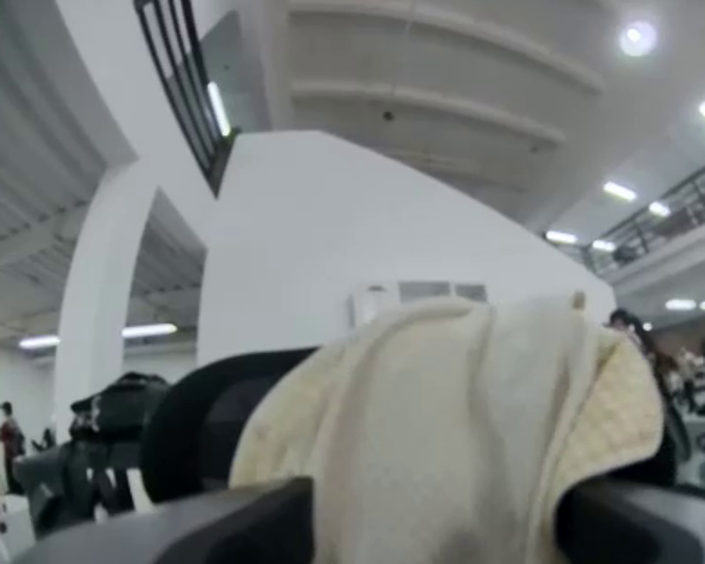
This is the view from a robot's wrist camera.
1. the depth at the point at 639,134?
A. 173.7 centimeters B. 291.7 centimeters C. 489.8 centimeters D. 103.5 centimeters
B
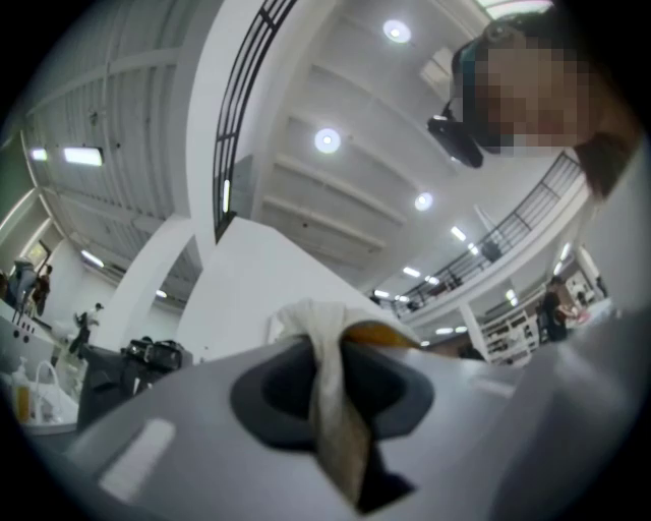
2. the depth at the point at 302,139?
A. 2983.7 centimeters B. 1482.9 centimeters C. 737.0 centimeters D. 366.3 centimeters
D
